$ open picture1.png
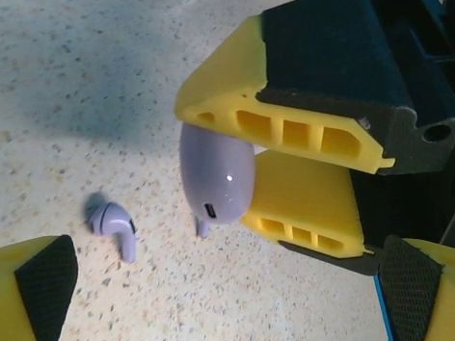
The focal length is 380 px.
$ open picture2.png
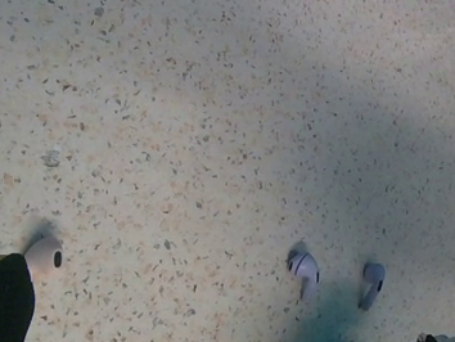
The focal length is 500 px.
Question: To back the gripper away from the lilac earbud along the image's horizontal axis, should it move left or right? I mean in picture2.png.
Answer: left

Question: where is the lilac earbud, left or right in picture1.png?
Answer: left

